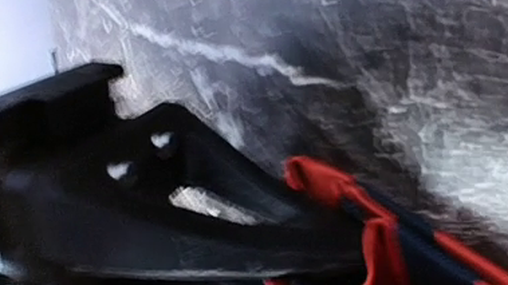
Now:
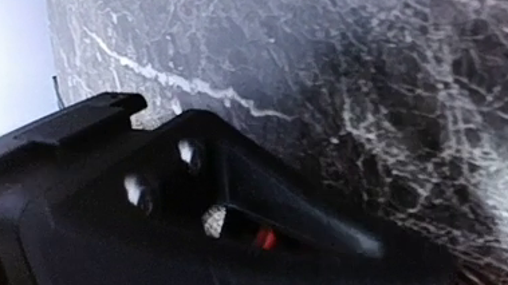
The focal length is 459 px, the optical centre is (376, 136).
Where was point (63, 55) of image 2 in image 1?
[64, 28]
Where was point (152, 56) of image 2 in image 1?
[171, 24]
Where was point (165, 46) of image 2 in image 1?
[188, 12]
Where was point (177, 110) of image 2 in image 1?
[199, 81]
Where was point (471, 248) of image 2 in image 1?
out of view
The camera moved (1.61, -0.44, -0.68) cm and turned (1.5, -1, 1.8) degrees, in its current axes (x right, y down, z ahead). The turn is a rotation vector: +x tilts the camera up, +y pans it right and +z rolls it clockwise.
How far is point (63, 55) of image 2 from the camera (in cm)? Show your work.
In image 1: (64, 28)
Lens distortion: too large to triangulate
Depth ≈ 42.7 cm
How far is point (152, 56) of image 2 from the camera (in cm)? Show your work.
In image 1: (171, 24)
Lens distortion: too large to triangulate
Depth ≈ 19.6 cm
